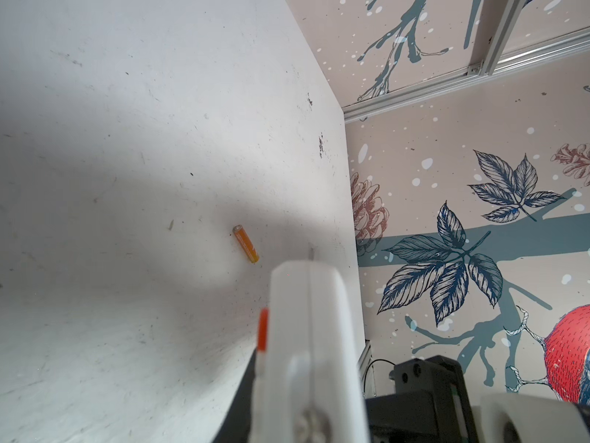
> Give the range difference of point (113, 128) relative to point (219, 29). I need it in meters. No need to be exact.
-0.11m
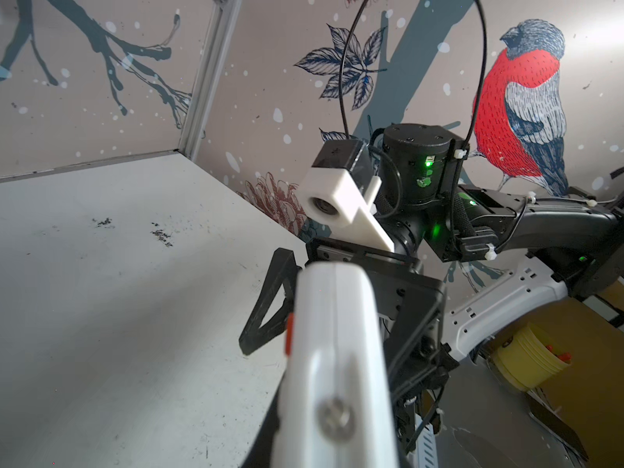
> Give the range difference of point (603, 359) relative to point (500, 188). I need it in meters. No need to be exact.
0.12m
